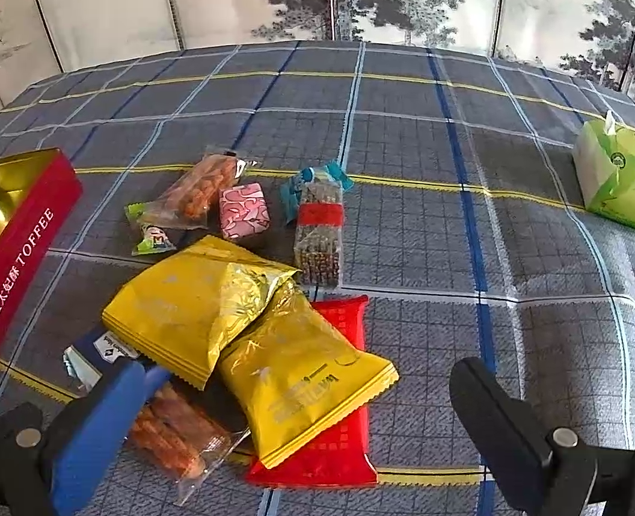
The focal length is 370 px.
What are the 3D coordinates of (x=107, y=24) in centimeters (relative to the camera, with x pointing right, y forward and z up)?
(-67.7, 88.9, 76.6)

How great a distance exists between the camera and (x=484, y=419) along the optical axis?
0.264 ft

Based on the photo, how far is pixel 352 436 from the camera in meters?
0.16

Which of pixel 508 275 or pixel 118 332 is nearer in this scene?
pixel 118 332

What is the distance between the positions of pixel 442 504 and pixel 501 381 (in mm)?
76

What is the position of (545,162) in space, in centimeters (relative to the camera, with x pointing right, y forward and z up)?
(23.1, 31.3, 9.4)

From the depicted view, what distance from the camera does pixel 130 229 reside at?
26.9cm

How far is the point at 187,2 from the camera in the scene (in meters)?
0.86

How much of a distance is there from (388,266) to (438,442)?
117mm

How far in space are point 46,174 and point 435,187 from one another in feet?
1.10

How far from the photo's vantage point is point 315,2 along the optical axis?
0.83 meters

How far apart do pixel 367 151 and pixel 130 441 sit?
11.42 inches

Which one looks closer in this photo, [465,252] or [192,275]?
[192,275]

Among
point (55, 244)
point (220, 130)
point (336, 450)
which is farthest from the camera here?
point (220, 130)

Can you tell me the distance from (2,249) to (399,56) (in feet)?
1.77

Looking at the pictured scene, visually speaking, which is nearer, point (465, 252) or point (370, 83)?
point (465, 252)

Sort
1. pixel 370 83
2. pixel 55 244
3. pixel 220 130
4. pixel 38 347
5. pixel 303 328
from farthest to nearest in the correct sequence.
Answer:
pixel 370 83
pixel 220 130
pixel 55 244
pixel 38 347
pixel 303 328

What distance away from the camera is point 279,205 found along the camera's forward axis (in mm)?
279

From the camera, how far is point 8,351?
0.648ft

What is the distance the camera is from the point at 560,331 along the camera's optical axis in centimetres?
19.2

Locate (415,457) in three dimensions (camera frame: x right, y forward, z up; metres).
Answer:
(0.051, 0.162, -0.100)

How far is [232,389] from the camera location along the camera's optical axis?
0.16m

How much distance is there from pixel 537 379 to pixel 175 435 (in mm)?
197
